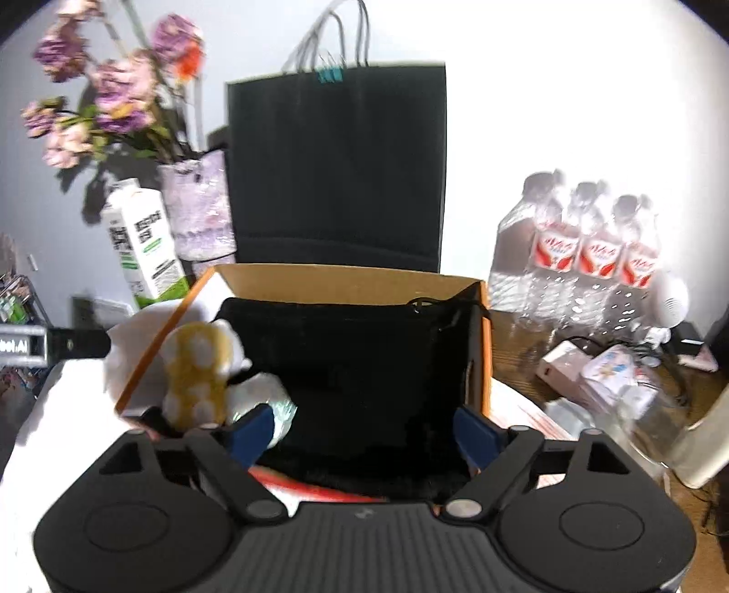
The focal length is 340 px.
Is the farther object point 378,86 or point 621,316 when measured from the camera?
point 621,316

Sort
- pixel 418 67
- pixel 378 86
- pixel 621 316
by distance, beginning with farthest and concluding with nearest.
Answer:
pixel 621 316, pixel 378 86, pixel 418 67

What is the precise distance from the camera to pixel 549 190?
351 millimetres

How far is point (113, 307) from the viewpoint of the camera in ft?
2.648

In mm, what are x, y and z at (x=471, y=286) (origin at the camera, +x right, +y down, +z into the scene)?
(104, -41, 324)

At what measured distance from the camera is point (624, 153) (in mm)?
284

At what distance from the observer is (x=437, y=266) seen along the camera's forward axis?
346 millimetres

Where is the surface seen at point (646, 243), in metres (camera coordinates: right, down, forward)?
(0.359, -0.108, 0.315)

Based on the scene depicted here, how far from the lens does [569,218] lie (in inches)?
13.89

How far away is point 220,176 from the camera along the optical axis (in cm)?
37.2

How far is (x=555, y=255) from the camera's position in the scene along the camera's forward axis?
1.165 feet

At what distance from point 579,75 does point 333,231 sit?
0.355 metres

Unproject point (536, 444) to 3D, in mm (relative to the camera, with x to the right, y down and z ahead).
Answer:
(45, 31, 78)

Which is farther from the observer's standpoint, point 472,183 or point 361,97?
point 472,183

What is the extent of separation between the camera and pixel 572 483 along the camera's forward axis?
0.057 metres

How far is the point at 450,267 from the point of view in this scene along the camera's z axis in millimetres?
472

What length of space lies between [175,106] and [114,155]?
14.66 inches

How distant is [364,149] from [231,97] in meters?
0.170

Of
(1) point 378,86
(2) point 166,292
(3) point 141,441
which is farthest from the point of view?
(2) point 166,292

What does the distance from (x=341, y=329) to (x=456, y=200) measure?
224mm

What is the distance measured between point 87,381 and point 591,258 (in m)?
0.626

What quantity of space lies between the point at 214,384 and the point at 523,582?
10.34 inches

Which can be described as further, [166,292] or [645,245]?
[166,292]
